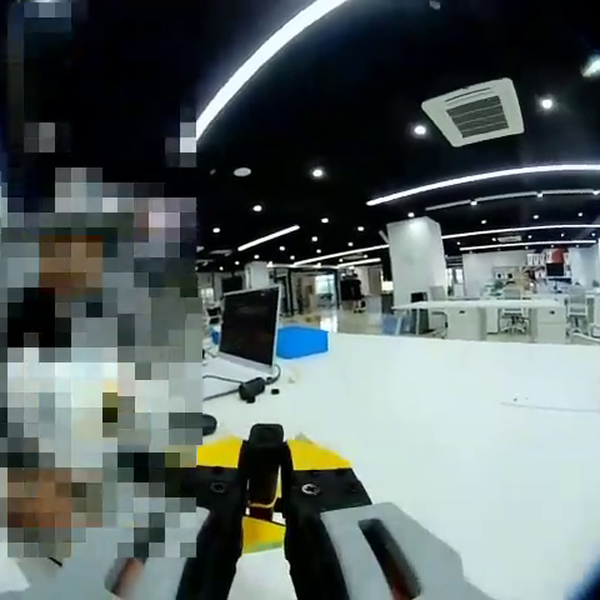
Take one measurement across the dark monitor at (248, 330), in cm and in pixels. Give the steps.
Physical size ≈ 23.1 cm
Edges: (245, 362), (252, 290)
Size in the image = √((252 - 245)² + (362 - 290)²) = 72 px
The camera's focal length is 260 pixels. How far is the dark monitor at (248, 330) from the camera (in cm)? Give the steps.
Distance = focal length · physical size / size in the image = 260 · 23.1 / 72 = 83.4 cm
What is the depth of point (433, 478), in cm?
24.4
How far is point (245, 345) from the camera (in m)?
0.823
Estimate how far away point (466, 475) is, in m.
0.223
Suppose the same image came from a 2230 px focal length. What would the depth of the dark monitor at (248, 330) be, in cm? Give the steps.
Distance = focal length · physical size / size in the image = 2230 · 23.1 / 72 = 715.5 cm
